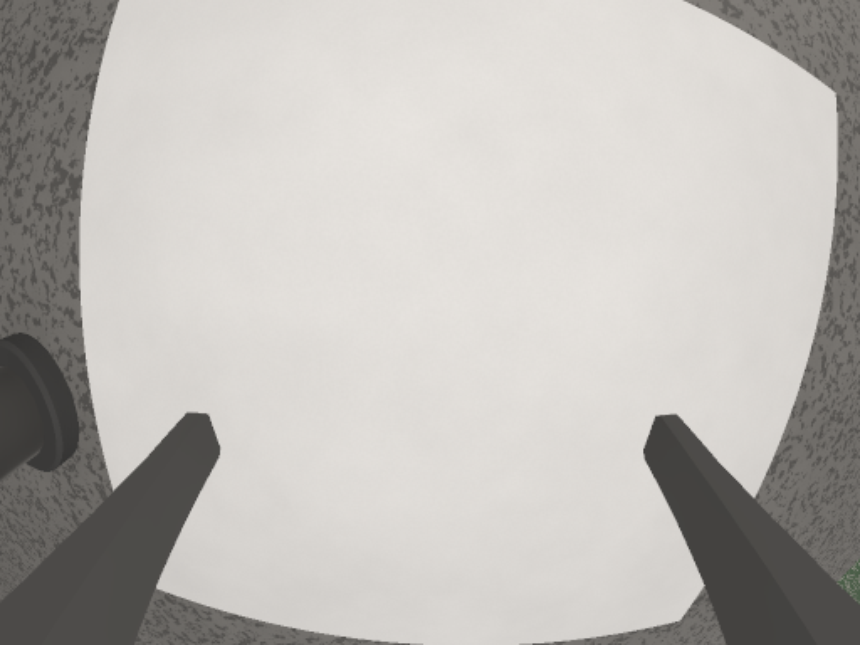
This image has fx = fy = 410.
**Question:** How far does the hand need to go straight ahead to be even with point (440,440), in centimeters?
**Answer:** Around 2 centimeters forward.

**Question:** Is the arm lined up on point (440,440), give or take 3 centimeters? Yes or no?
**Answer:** Yes.

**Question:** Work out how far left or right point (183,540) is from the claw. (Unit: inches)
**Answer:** Roughly 4 inches to the left for point (183,540).

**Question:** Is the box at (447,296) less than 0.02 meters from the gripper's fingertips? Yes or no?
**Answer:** No.

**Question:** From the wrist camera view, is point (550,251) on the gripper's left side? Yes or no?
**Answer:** No.

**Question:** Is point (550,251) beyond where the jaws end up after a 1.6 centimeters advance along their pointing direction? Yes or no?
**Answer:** Yes.

